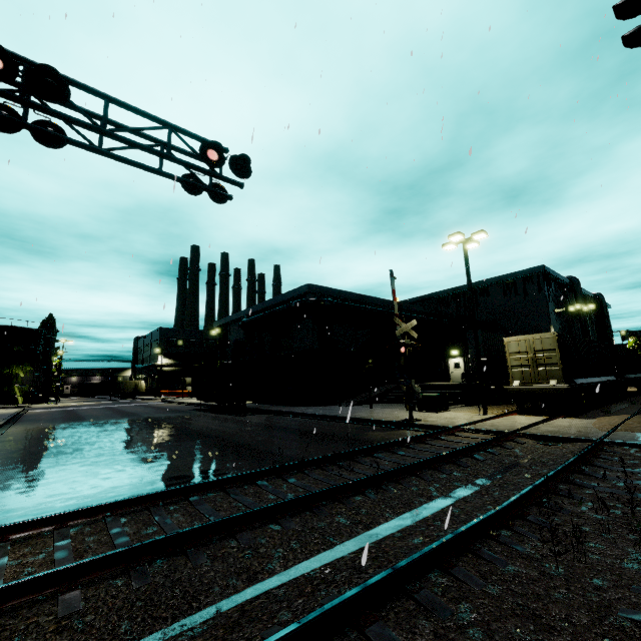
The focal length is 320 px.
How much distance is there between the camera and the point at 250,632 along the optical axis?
2936mm

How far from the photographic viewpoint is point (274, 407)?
27328 millimetres

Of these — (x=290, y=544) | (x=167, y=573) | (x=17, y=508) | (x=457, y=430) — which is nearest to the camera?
(x=167, y=573)

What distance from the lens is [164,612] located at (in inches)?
131

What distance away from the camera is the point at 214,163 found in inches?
335

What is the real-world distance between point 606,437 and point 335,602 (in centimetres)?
1155

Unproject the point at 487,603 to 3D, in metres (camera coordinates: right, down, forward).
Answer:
(1.67, 2.83, 3.20)

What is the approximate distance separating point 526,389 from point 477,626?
16829 millimetres

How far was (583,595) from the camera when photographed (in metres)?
3.28

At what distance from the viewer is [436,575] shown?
3656mm

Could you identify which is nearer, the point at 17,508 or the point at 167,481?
the point at 17,508

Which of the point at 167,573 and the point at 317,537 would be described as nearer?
the point at 167,573

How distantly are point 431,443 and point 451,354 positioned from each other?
2445 centimetres

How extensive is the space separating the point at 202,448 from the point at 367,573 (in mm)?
9823

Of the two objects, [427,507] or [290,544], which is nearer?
[290,544]

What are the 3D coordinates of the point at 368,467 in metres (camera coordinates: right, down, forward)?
(1.24, 3.82, 8.34)

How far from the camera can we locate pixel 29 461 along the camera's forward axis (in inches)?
426

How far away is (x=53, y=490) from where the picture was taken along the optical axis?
7.60 m

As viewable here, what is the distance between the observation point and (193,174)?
934cm

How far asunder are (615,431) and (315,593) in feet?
42.5

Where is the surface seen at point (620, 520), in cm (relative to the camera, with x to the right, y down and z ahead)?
(459, 306, 491)

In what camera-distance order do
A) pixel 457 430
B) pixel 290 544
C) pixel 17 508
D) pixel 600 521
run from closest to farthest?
pixel 290 544, pixel 600 521, pixel 17 508, pixel 457 430

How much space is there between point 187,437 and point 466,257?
17.3 meters
